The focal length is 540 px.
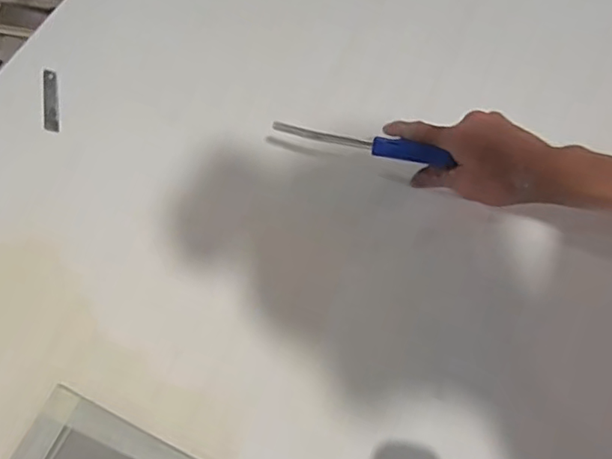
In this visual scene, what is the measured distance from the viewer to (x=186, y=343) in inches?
20.82

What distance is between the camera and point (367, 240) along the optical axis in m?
0.57

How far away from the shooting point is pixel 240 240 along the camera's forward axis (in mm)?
576

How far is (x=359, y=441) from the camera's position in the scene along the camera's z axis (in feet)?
1.60

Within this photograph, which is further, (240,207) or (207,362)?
(240,207)

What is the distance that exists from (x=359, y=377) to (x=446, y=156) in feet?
0.72

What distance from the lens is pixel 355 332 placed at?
0.54 meters

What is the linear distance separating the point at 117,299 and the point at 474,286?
0.36m

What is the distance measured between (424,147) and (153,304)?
11.98 inches

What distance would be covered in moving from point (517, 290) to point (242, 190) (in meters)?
0.30

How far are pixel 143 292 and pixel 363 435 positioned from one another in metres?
0.26

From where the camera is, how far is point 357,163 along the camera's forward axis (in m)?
0.59

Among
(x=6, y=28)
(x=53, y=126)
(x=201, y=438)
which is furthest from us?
(x=6, y=28)

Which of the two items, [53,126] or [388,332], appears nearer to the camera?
[388,332]

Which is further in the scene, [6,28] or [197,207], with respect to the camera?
[6,28]

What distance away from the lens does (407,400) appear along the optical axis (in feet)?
1.65

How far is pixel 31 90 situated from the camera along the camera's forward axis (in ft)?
2.27

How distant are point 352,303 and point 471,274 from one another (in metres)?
0.13

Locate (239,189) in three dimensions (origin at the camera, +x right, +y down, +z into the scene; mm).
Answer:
(-73, -44, 593)

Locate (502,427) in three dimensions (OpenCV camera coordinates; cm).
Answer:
(17.3, 17.5, 48.5)

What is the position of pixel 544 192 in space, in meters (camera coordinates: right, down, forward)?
(0.193, -0.030, 0.446)

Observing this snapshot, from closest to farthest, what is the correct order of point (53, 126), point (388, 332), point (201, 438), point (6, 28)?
point (201, 438) < point (388, 332) < point (53, 126) < point (6, 28)

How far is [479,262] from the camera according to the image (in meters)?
0.56
